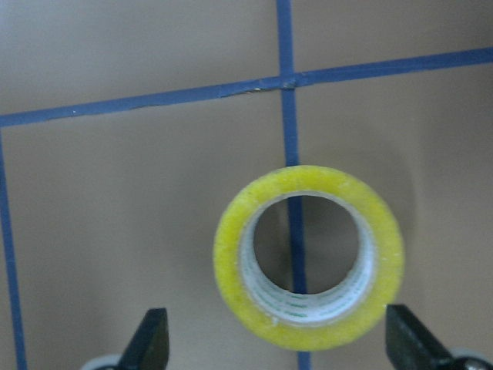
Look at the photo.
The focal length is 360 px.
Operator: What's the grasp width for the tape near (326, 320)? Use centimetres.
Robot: around 10.9 cm
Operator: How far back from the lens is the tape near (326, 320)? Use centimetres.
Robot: around 21.1 cm
